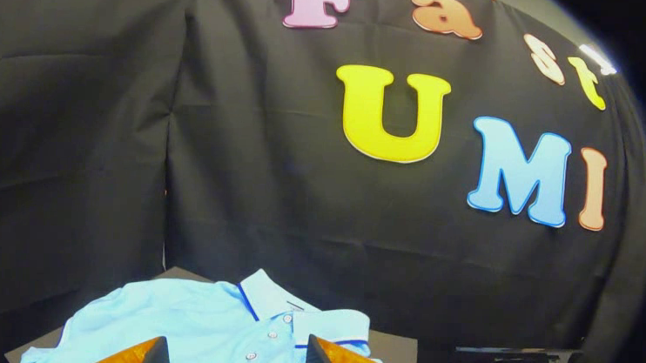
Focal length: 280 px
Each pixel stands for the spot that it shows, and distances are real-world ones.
Going straight from the spot at (379, 84) to the spot at (388, 63) covers 8.9 cm.
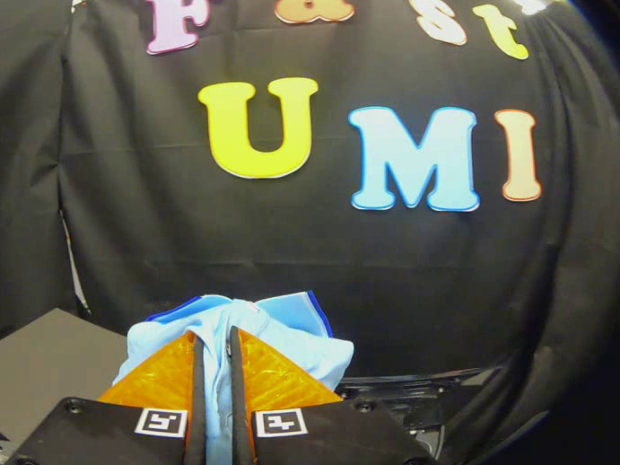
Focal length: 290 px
Going straight from the spot at (217, 225) to the flat dark grey panel near (37, 372) covers 62.7 cm.
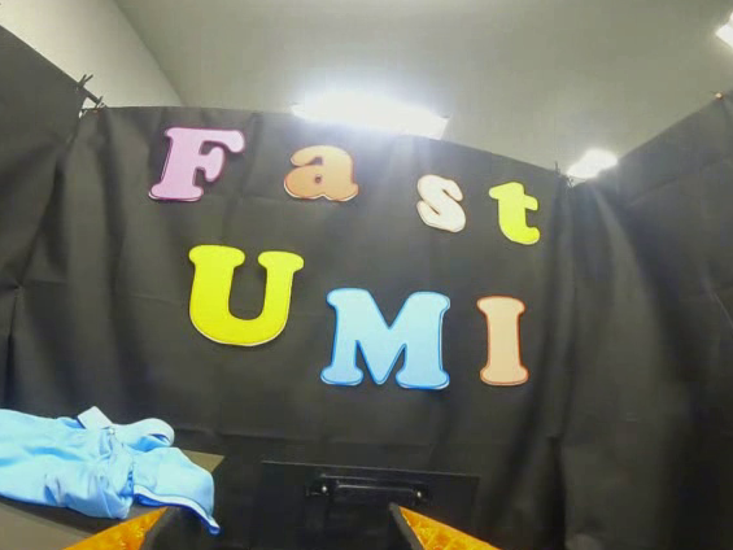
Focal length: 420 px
Going straight from the spot at (411, 286) to the spot at (68, 475) covers 104.4 cm.
